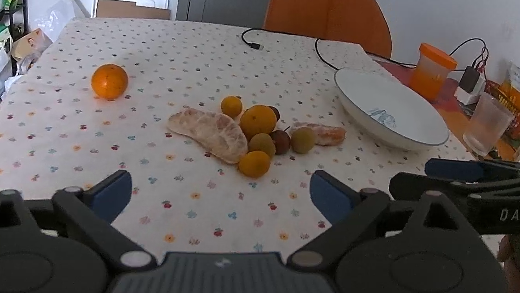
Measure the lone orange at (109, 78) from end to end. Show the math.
Physical size ≈ 4.3 cm
Opposite edges: (109, 63), (109, 101)
Apparent size = 101 - 63 = 38 px
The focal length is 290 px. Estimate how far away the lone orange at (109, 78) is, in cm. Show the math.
Depth = focal length · physical size / apparent size = 290 · 4.3 / 38 = 32.8 cm
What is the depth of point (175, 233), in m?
0.200
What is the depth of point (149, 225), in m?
0.201
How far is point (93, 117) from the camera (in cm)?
29.0
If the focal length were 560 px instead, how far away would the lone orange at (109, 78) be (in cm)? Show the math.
Depth = focal length · physical size / apparent size = 560 · 4.3 / 38 = 63.4 cm
